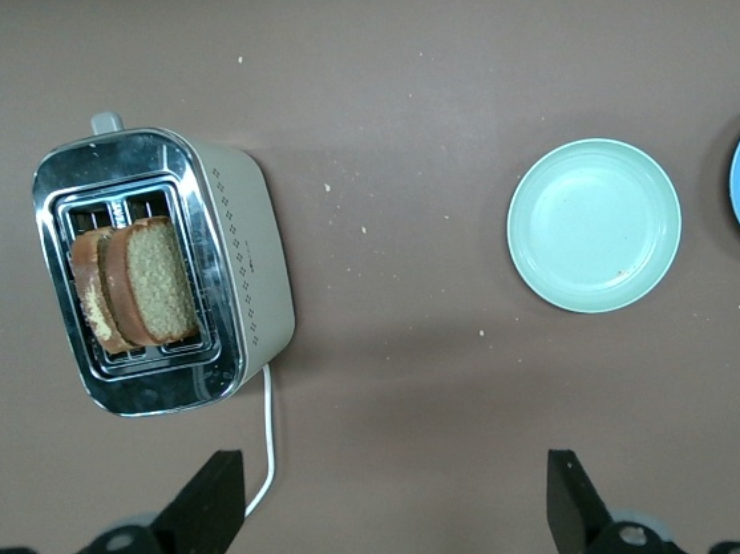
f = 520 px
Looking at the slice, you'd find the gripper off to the right in this shot.
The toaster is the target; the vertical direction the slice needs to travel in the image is up.
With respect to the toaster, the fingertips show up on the right side of the frame.
